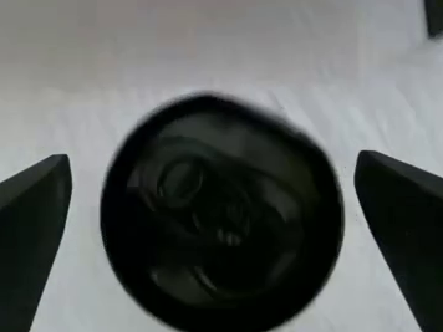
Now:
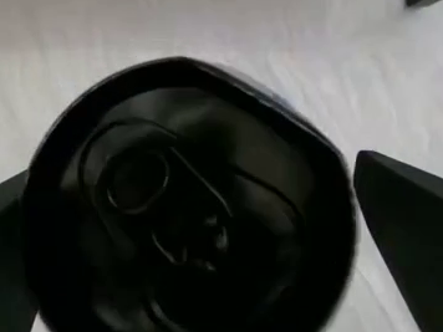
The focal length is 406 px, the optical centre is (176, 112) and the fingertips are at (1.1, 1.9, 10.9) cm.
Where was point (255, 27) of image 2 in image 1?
[294, 64]
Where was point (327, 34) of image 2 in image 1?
[360, 67]
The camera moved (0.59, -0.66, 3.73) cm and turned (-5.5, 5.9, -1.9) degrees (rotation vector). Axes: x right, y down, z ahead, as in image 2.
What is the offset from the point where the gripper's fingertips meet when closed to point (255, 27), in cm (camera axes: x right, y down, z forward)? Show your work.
Same point in image 1: (294, 64)
Lens distortion: small
Without the rotation = (294, 64) rotated by (5.5, -5.9, 1.9) degrees = (253, 29)
Disparity in x = 253 - 255 = -2 px, too small to triangulate
Depth by eye: about 22.7 cm
Right of the camera = (x - centre x) * depth / focal length = (255 - 176) * 22.7 / 406 = 4.4 cm
Down from the camera = (y - centre y) * depth / focal length = (27 - 112) * 22.7 / 406 = -4.8 cm
Offset = (right, down, depth) - fingertips = (4.4, -4.8, 22.7) - (1.1, 1.9, 10.9) = (3.3, -6.7, 11.8) cm
If I closed now, would that point be between the fingertips? no
